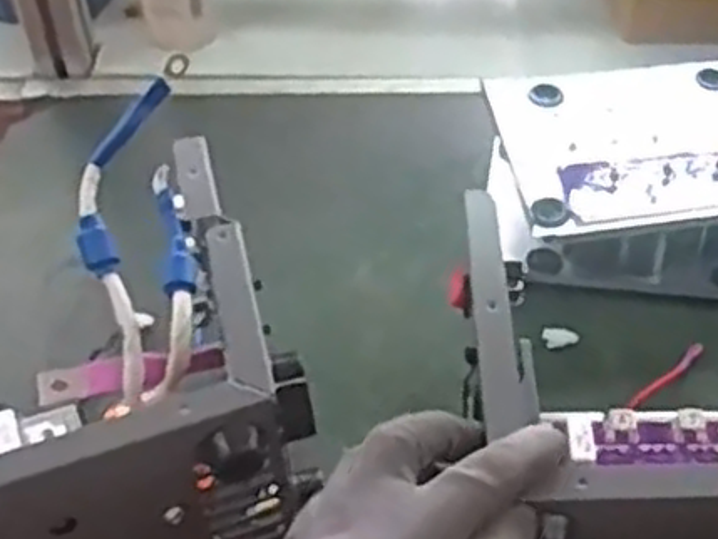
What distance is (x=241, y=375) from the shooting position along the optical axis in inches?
18.02

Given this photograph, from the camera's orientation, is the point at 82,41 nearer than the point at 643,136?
No

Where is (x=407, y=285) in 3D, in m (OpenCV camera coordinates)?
(0.032, 0.010, 0.698)

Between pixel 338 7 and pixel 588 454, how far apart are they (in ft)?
2.063

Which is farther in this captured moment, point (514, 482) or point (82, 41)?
point (82, 41)

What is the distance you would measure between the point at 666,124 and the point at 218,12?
15.43 inches

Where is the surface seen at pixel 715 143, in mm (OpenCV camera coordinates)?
(230, -82, 675)

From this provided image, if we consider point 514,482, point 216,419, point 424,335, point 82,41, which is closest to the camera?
point 514,482

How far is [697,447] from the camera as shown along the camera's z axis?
1.450ft

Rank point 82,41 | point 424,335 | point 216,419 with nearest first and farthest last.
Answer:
point 216,419 → point 424,335 → point 82,41

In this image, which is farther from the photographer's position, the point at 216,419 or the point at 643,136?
the point at 643,136

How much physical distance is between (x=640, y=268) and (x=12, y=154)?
0.434 metres

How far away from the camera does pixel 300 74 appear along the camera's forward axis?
2.879 ft

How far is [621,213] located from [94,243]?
12.66 inches

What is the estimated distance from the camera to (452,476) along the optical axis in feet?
1.293

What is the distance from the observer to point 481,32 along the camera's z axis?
0.960m

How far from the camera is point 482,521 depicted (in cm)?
39.0

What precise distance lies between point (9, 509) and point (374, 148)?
1.429 ft

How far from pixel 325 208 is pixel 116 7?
0.309 metres

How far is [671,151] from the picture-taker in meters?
0.675

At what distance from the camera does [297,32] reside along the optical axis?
3.004ft

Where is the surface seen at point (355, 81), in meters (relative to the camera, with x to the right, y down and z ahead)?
(-0.001, -0.149, 0.871)

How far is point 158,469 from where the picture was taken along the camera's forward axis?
45.0cm
